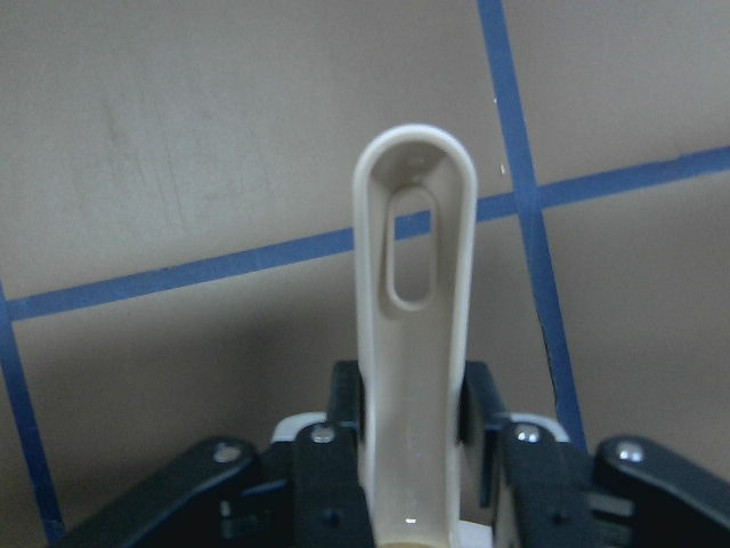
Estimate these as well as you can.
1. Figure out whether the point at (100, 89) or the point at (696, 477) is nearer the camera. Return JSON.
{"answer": "point at (696, 477)"}
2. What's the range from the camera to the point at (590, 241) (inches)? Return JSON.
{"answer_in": 9.2}
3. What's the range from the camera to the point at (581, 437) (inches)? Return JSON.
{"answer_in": 9.3}
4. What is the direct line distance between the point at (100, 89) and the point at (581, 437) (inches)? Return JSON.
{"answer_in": 10.5}
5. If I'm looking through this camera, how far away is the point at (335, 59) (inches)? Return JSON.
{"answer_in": 9.3}
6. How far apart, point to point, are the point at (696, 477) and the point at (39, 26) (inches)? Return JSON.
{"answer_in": 11.7}
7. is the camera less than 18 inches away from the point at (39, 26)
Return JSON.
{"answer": true}
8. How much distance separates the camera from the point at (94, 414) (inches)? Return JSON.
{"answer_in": 10.0}
